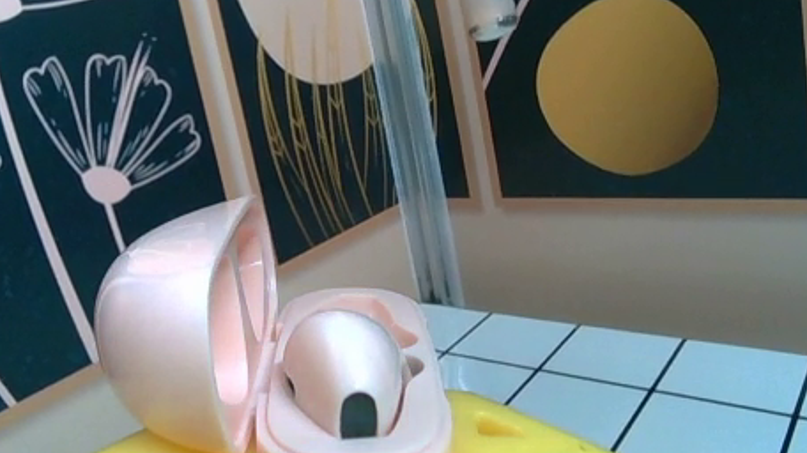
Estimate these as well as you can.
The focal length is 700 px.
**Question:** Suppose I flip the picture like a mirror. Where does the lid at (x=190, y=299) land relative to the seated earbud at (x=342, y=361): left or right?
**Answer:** right

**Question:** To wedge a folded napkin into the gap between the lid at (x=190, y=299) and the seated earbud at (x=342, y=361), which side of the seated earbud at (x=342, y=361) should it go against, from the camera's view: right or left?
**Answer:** left

